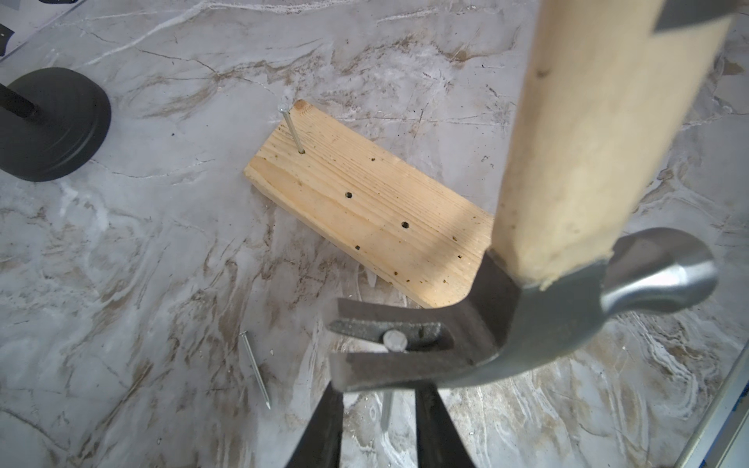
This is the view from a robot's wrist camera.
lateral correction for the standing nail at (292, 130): left
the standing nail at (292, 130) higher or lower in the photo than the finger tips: higher
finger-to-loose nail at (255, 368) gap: 0.151 m
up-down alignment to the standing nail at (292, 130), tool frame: up: 0.069 m
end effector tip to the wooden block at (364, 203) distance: 0.129 m
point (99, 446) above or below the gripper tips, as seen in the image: below
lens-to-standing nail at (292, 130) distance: 0.211 m
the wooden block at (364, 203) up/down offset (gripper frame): up: 0.024 m
